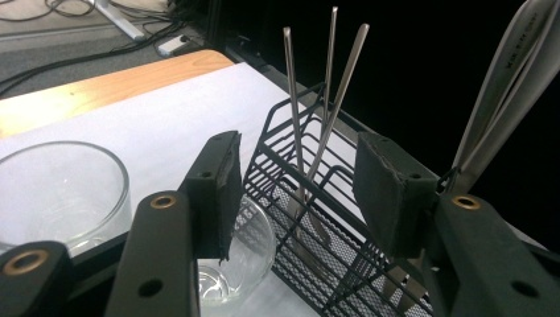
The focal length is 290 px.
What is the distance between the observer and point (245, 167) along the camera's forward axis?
0.323m

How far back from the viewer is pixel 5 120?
297 mm

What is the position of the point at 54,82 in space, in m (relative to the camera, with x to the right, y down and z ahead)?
(-0.946, -0.317, 1.194)

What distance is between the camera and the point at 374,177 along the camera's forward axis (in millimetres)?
93

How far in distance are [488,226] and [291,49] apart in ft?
0.401

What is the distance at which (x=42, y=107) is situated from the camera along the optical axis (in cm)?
32.3

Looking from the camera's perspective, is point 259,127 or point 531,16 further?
point 259,127

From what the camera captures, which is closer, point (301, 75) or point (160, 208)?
point (160, 208)

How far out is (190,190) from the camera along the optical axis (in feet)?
0.257

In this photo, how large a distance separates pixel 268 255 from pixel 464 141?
0.458 feet

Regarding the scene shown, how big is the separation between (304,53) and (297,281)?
1.284 metres

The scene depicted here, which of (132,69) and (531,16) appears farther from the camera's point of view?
(132,69)

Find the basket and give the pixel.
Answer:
[329,225]

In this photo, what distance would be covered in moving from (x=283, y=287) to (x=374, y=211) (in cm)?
18.2

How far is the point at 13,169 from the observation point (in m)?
0.139

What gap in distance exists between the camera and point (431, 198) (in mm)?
78

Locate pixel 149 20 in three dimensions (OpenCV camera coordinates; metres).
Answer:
(-0.789, -0.836, 1.729)

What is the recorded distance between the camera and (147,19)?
173.8 cm
